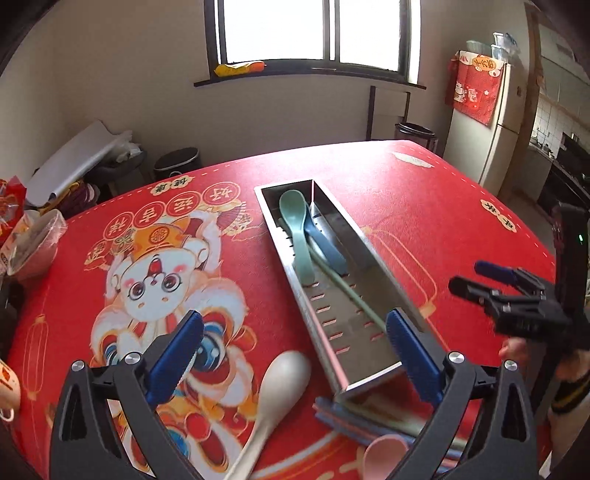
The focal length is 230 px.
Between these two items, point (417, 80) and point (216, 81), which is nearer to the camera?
point (216, 81)

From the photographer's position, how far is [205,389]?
164mm

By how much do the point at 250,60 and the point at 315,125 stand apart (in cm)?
55.4

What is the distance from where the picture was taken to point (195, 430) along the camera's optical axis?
13.4cm

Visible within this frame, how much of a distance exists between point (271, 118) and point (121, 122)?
2.693ft

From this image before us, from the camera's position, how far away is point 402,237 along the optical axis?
29.6 centimetres

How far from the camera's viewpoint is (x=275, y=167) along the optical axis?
1.505 feet

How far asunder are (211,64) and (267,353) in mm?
1229

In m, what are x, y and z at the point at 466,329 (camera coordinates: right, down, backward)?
(0.196, 0.094, -0.188)

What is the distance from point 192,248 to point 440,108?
2.059m

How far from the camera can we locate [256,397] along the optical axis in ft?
0.530

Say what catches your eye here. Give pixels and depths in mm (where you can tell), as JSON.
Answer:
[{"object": "table", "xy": [424, 192], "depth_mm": 389}, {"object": "green chopstick", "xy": [356, 298], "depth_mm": 228}, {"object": "pink spoon", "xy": [383, 452]}, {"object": "green spoon", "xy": [295, 221], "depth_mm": 295}, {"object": "steel tray", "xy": [363, 254], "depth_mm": 244}, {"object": "cream spoon", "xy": [274, 387], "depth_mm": 156}]

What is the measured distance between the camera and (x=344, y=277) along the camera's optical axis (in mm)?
252

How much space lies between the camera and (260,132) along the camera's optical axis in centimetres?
112.3

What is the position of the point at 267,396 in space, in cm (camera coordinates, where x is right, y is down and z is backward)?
(-2.0, 12.0, -15.2)

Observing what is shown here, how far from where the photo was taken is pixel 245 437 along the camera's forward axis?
0.440 ft

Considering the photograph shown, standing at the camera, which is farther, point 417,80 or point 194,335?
point 417,80

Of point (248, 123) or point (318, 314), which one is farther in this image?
point (248, 123)
